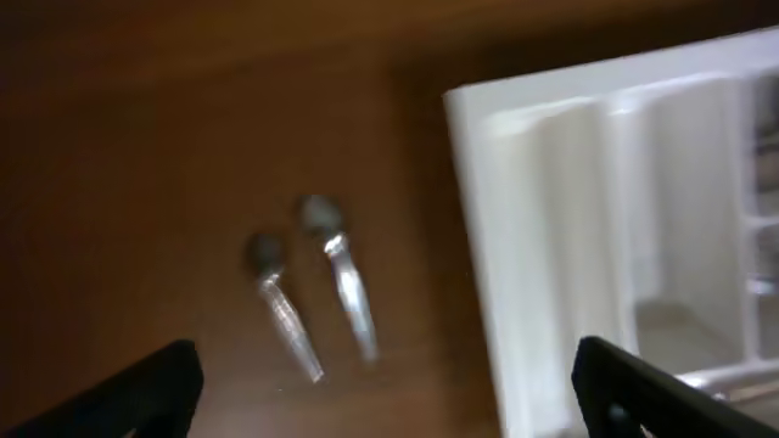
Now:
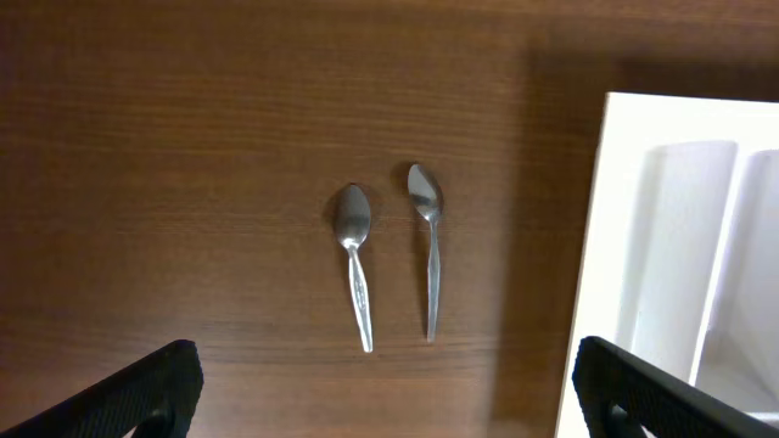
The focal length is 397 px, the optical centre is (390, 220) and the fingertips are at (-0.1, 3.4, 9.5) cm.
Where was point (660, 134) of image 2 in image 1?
[523, 113]
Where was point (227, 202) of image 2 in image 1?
[157, 268]
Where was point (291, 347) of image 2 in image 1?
[246, 388]
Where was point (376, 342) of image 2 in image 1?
[324, 366]
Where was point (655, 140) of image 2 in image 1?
[521, 120]
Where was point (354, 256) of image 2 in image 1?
[278, 291]
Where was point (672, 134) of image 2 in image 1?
[534, 110]
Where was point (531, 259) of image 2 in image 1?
[449, 257]
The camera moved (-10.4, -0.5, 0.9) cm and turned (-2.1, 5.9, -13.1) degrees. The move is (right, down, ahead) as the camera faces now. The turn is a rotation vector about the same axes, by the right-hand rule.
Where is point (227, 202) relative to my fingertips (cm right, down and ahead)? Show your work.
In image 1: (157, 268)
Lens distortion: small
Without the rotation = (157, 268) rotated by (2.1, -5.9, 13.1) degrees = (95, 194)
Parallax in x = 95 - 227 = -132 px
Pixels from centre = 95 - 390 = -295 px
Depth = (focal length × move right - pixels from centre × move ahead) / parallax = (397 × (-10.4) - (-295) × 0.9) / (-132) = (-4128.8 - (-265.5)) / (-132) = -3863.3 / (-132) = 29.3 cm
Right of the camera = (x - centre x) × depth / focal length = (227 - 390) × 29.3 / 397 = -12.0 cm
Down from the camera = (y - centre y) × depth / focal length = (202 - 220) × 29.3 / 397 = -1.3 cm
From the fingertips = (right, down, depth) - fingertips = (-12.0, -1.3, 29.3) - (-0.1, 3.4, 9.5) = (-11.9, -4.7, 19.8) cm
Between the fingers? no
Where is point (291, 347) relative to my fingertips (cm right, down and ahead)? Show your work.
In image 1: (246, 388)
Lens distortion: small
Without the rotation = (246, 388) rotated by (2.1, -5.9, 13.1) degrees = (166, 336)
Parallax in x = 166 - 291 = -125 px
Pixels from centre = 166 - 390 = -224 px
Depth = (focal length × move right - pixels from centre × move ahead) / parallax = (397 × (-10.4) - (-224) × 0.9) / (-125) = (-4128.8 - (-201.6)) / (-125) = -3927.2 / (-125) = 31.4 cm
Right of the camera = (x - centre x) × depth / focal length = (291 - 390) × 31.4 / 397 = -7.8 cm
Down from the camera = (y - centre y) × depth / focal length = (347 - 220) × 31.4 / 397 = 10.0 cm
From the fingertips = (right, down, depth) - fingertips = (-7.8, 10.0, 31.4) - (-0.1, 3.4, 9.5) = (-7.7, 6.6, 21.9) cm
Between the fingers? no
